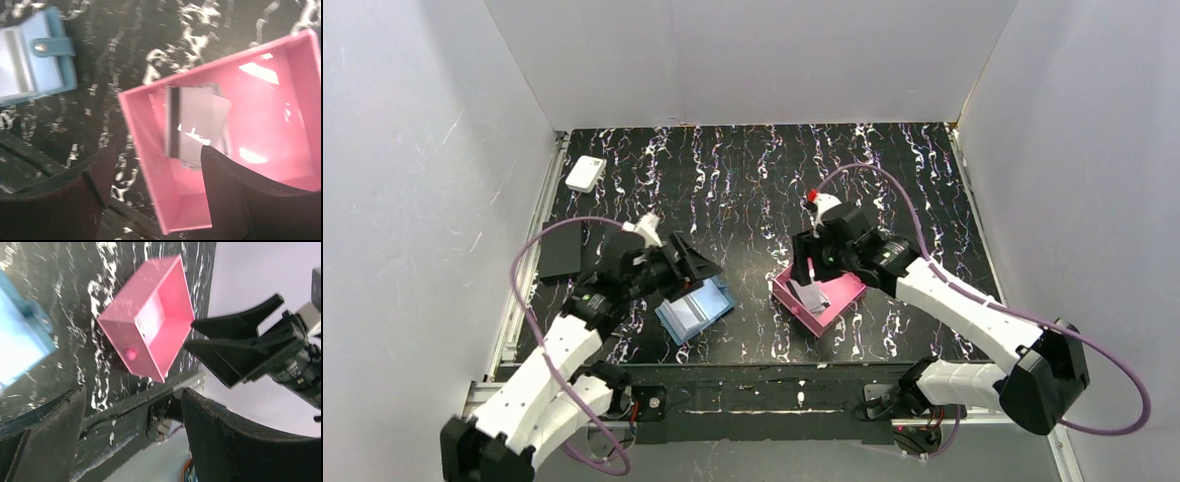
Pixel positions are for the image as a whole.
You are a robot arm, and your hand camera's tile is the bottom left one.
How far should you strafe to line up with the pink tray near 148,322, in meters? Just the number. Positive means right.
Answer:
0.027
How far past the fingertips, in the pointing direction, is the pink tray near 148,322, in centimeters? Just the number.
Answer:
26.9
